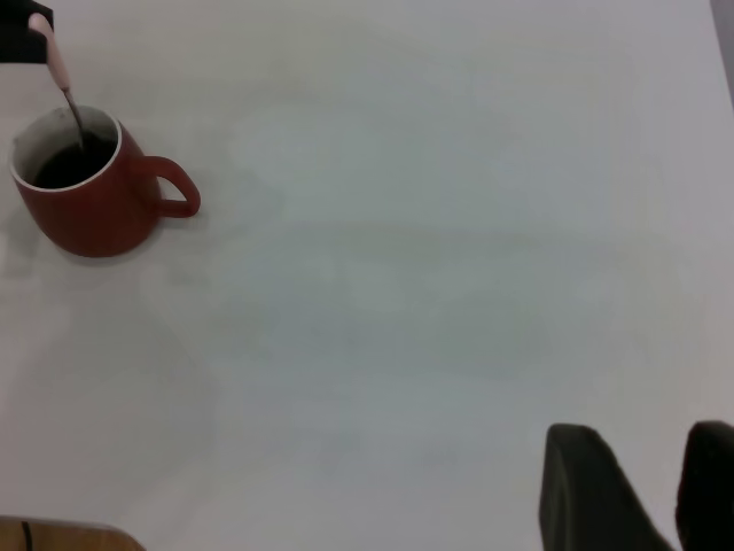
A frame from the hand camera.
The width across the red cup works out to 3.7 inches.
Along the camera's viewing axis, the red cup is 20.4 inches out.
